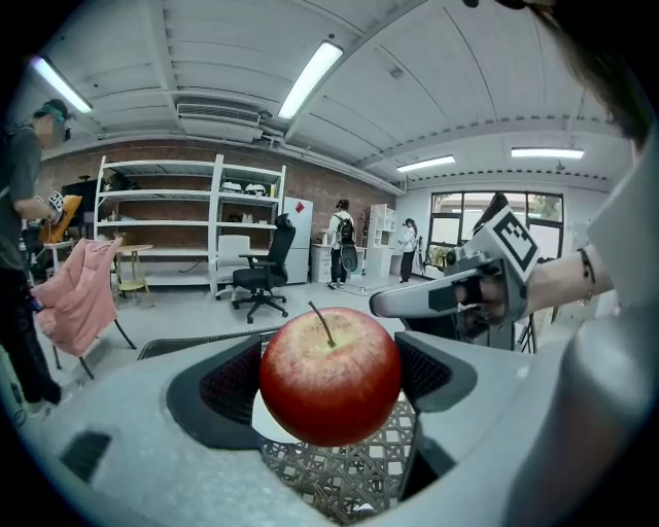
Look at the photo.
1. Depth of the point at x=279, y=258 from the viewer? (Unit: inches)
~64.8 inches
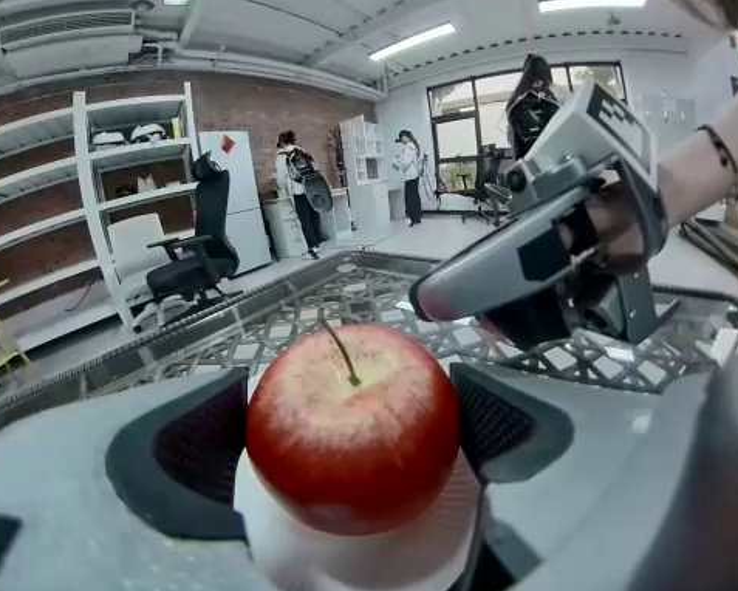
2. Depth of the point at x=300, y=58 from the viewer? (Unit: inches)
~90.3 inches
